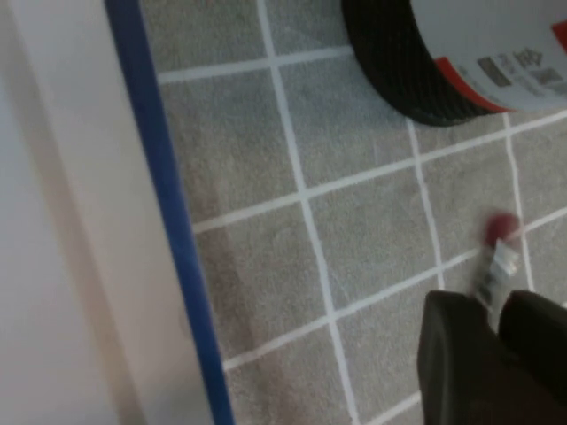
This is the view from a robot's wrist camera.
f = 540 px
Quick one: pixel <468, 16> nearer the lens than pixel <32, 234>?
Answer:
nope
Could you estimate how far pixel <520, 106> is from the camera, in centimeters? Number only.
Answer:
15.1
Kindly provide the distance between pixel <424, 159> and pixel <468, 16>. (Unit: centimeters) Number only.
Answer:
6.0
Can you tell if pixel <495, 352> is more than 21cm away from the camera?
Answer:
nope
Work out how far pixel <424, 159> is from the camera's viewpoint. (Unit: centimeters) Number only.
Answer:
18.4
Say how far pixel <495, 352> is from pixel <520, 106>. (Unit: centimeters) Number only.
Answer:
9.0
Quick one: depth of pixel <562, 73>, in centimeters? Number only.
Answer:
12.9
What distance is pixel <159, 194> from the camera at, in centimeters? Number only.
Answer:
8.9
